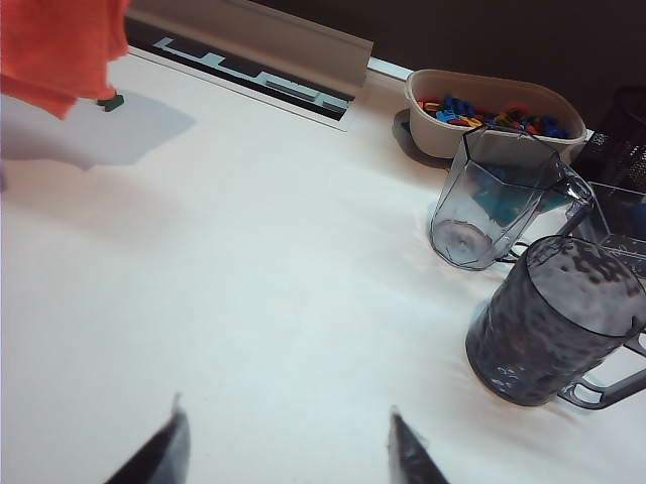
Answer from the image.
From the fingertips, how far forward (along the gripper axis) is the orange cloth at (59,44) (cm)? Format: JSON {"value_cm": 26.8}
Distance between end-effector fingertips and the dark mug at (568,305) (cm)? Format: JSON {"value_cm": 29.2}
Operator question: is the orange cloth at (59,44) to the gripper's left in this view? Format: JSON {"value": true}
